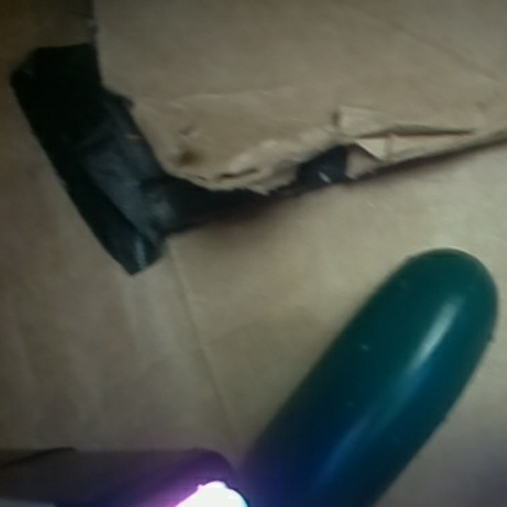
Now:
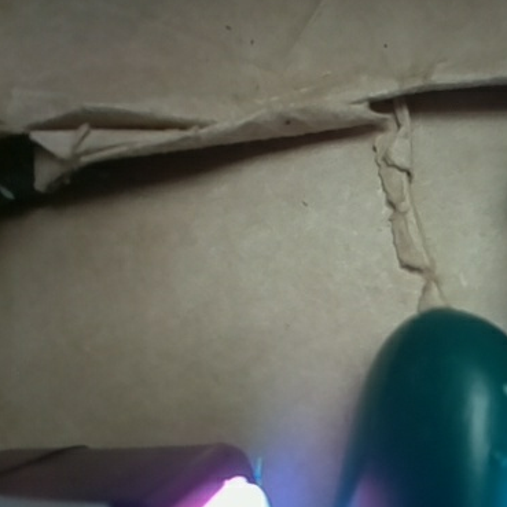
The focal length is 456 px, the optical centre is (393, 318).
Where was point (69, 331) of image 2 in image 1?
[361, 274]
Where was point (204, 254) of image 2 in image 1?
[451, 221]
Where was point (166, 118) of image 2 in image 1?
[446, 129]
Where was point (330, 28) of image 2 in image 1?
out of view
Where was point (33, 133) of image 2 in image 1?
[358, 140]
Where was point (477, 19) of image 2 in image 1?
out of view
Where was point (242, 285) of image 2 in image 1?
[478, 243]
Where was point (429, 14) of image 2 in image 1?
out of view
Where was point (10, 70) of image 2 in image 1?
[303, 76]
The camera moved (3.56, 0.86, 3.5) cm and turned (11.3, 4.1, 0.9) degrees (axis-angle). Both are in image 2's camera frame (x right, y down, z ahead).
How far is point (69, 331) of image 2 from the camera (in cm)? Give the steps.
Same point in image 1: (361, 274)
Lens distortion: too large to triangulate
Depth ≈ 6.8 cm
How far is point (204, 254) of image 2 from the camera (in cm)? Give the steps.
Same point in image 1: (451, 221)
Lens distortion: small
Without the rotation = (451, 221) rotated by (-11.3, -4.1, -0.9) degrees = (416, 312)
Parallax in x = 416 - 204 = 212 px
Pixels from centre = 416 - 393 = 23 px
Depth = (focal length · move right - pixels from centre · move ahead) / parallax = (456 · 3.56 - 23 · 3.5) / 212 = (1623.36 - 80.5) / 212 = 1542.86 / 212 = 7.3 cm
